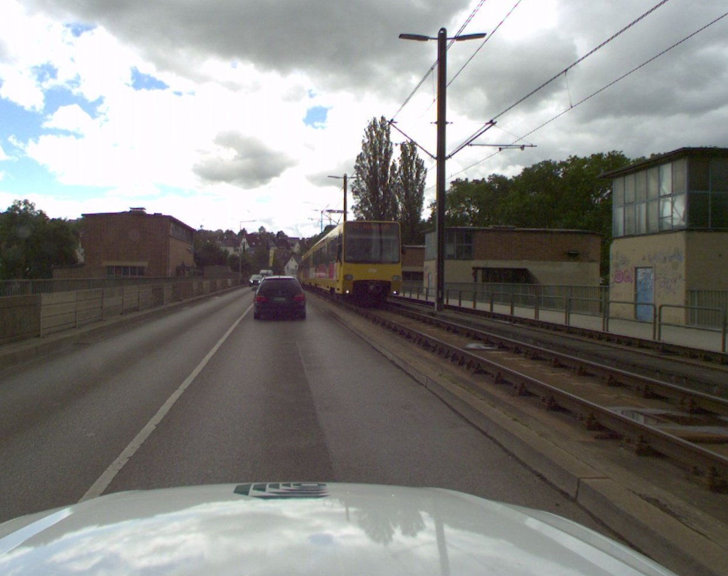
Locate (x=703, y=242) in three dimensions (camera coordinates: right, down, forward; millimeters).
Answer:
(10029, -1401, 19113)

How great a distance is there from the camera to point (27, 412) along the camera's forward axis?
19.6 ft

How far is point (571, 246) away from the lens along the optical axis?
47.6m

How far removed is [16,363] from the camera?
8.94 m

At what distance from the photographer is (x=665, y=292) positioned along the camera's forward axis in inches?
790

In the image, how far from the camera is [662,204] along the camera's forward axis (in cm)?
2038

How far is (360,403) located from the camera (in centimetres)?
685

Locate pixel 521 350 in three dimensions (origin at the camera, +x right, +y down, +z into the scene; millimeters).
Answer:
(2752, 1116, 11072)

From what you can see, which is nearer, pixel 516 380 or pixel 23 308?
pixel 516 380

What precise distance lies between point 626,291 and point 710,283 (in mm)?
3162

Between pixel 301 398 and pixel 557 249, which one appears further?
pixel 557 249

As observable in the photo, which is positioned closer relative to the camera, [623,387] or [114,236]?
[623,387]

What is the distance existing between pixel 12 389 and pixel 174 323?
10278mm

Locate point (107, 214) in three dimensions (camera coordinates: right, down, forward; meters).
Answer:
(-33.16, -9.21, 67.91)

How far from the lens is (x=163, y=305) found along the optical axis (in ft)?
75.7

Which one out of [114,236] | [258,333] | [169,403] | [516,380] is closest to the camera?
[169,403]

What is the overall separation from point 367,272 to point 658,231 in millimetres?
10112

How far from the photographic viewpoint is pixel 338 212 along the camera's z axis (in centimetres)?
3884

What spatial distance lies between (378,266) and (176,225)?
58328mm

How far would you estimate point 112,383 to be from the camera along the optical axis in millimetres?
7659

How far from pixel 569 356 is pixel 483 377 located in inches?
117

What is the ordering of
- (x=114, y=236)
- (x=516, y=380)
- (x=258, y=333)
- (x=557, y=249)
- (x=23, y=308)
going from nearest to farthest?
(x=516, y=380) < (x=23, y=308) < (x=258, y=333) < (x=557, y=249) < (x=114, y=236)

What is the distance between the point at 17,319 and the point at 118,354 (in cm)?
199
